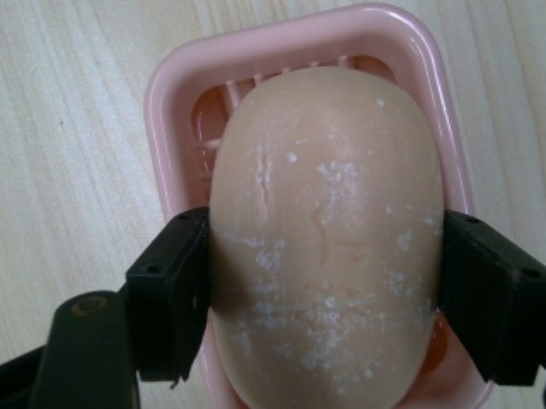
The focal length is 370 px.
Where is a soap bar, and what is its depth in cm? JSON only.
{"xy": [325, 242], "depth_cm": 7.2}
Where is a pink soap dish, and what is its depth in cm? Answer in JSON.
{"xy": [371, 38], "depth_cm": 9.9}
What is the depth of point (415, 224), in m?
0.076
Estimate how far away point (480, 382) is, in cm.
10.1
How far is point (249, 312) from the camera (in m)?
0.077
